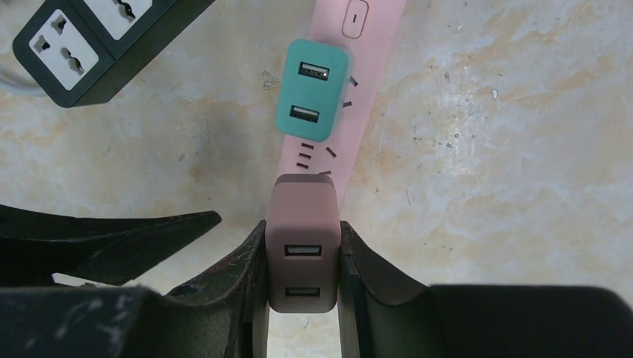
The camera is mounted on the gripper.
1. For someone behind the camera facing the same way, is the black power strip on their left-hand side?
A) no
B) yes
B
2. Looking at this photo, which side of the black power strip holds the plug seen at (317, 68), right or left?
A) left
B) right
B
